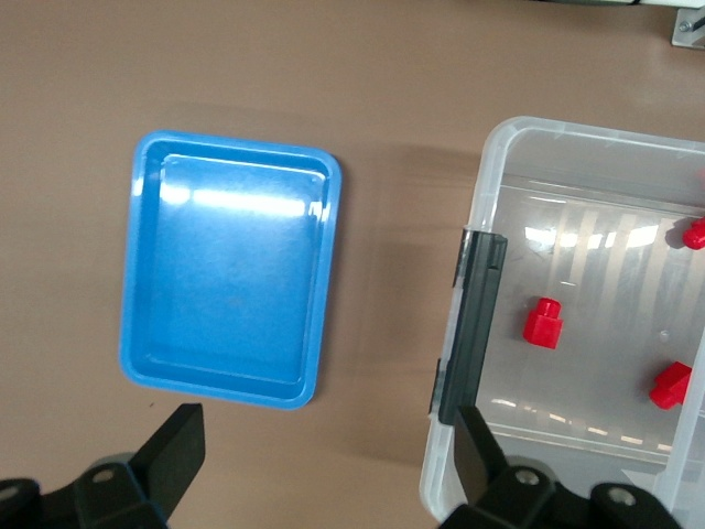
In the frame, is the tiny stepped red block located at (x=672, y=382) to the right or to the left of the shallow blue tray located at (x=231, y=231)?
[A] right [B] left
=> A
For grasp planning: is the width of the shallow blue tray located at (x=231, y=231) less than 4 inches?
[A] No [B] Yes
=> A
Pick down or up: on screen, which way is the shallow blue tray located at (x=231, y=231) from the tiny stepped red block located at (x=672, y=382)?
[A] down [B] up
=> B
